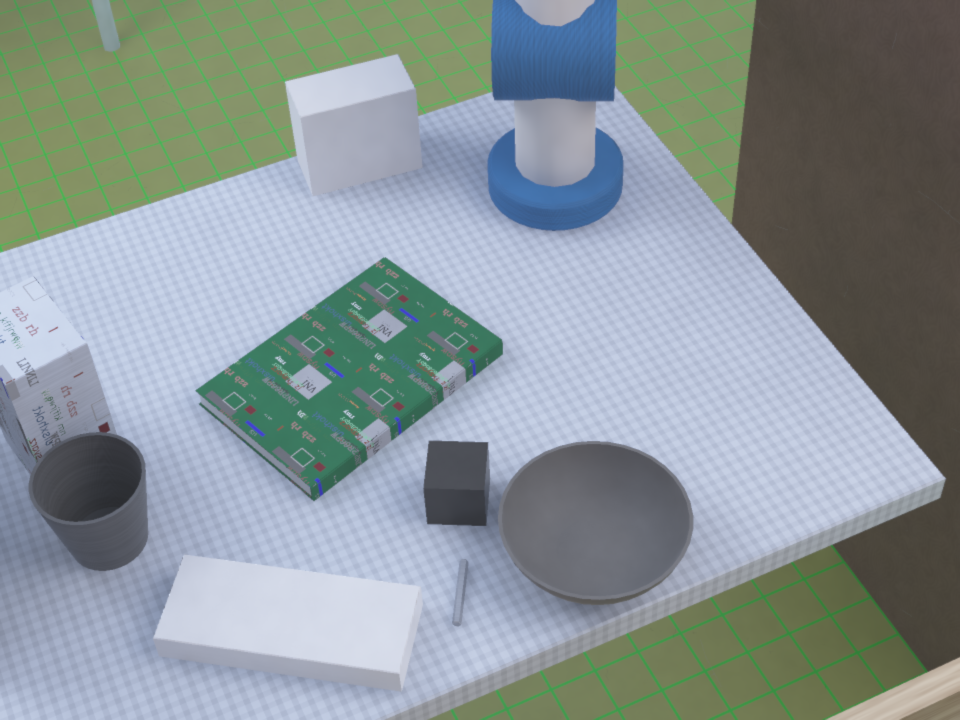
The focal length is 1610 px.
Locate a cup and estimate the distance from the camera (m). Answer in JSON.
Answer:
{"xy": [93, 492], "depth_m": 1.295}

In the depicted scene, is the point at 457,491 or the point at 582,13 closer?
the point at 457,491

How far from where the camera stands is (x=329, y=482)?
4.304 ft

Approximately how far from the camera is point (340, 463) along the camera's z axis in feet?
4.303

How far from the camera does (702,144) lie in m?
2.561

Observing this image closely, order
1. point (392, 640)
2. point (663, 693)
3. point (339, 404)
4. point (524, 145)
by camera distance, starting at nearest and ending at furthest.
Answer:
point (392, 640)
point (339, 404)
point (524, 145)
point (663, 693)

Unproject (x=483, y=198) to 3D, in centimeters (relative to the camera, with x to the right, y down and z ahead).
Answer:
(0.3, -15.5, 154.4)

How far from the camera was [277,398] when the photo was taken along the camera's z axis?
4.463 feet

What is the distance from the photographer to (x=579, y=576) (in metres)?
1.248

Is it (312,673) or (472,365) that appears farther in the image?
(472,365)

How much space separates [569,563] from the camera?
125.6 centimetres

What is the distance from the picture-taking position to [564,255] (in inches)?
58.58

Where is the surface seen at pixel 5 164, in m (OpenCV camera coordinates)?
(-0.766, -0.315, 2.591)

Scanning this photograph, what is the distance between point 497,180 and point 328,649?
0.517 meters

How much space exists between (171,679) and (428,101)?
1605mm

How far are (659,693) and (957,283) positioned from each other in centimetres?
63.5

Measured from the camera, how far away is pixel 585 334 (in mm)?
1421

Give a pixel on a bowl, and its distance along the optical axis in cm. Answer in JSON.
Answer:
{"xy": [595, 522], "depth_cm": 128.1}

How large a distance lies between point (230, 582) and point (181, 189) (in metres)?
1.408
